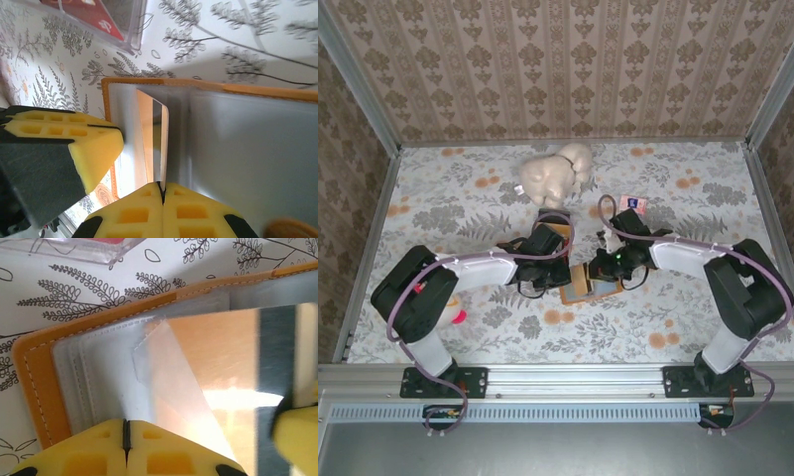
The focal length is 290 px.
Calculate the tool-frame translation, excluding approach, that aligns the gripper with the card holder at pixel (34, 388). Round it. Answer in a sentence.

You point straight at the card holder at pixel (34, 388) after moving 3 cm to the left and 2 cm up.

